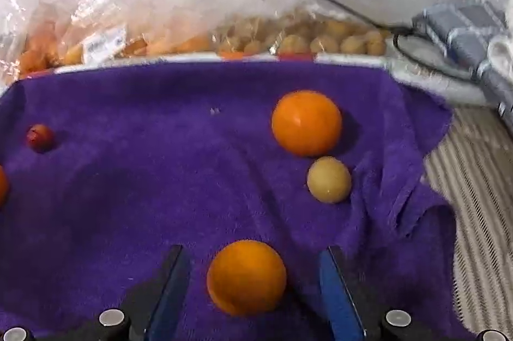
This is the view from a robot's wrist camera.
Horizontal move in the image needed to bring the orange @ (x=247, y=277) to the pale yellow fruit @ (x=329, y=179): right.
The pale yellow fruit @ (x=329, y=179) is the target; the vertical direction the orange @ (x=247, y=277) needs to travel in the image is up.
